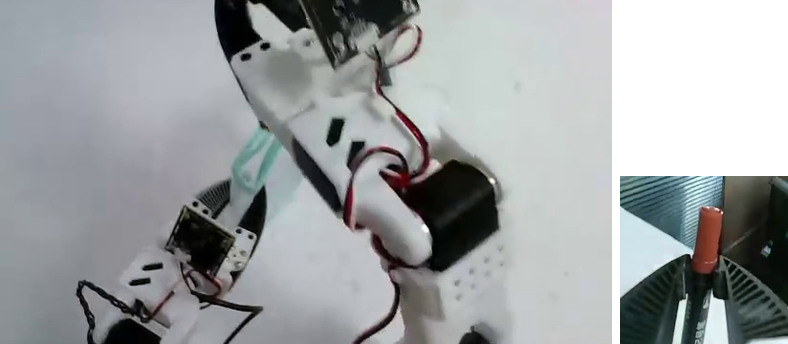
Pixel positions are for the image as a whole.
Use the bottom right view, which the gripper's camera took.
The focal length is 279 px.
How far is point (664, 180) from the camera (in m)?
0.951
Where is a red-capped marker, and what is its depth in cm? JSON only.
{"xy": [708, 231], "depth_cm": 12.9}
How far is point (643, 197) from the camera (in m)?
0.907
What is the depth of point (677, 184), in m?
1.004
